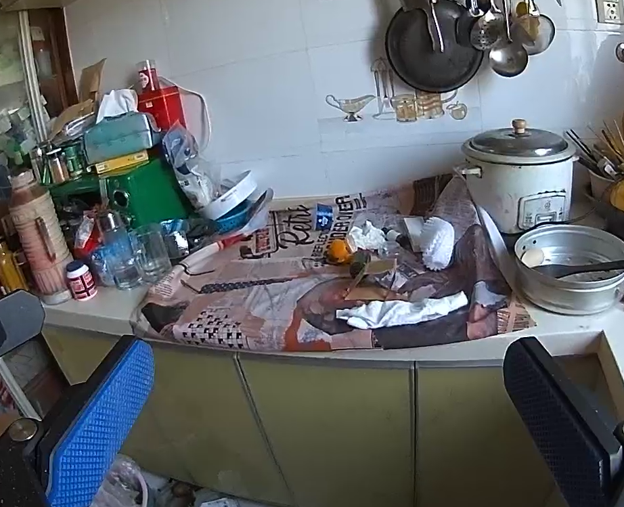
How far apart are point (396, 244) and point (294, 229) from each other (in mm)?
298

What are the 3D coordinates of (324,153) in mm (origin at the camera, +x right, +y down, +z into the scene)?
(33, -272, 1114)

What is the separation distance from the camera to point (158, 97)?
42.30 inches

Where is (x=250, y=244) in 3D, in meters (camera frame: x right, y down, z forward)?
(-0.156, -0.021, 1.047)

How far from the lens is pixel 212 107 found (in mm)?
1135

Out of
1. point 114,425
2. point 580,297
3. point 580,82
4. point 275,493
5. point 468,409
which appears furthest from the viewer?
point 275,493

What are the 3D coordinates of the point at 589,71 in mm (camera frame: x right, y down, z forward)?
(702, -449, 809)

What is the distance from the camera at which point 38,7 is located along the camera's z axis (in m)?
0.979

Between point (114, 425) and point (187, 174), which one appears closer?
point (114, 425)

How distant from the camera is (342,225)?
3.486 ft

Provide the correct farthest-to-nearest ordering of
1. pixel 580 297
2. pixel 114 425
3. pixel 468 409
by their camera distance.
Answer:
pixel 468 409
pixel 580 297
pixel 114 425

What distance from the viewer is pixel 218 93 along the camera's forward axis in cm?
111.0

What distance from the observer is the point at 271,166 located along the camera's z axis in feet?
3.842

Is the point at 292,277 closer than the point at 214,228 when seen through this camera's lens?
Yes

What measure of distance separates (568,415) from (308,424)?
0.818 metres

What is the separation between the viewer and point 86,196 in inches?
39.87

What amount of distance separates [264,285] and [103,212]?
0.410 metres

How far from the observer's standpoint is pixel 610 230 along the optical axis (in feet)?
2.194

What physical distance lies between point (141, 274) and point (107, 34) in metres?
0.822

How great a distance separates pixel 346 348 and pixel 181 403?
49.9 cm

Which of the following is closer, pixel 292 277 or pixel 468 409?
pixel 468 409

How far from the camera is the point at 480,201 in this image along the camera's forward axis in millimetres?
804

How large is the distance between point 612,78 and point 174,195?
48.15 inches
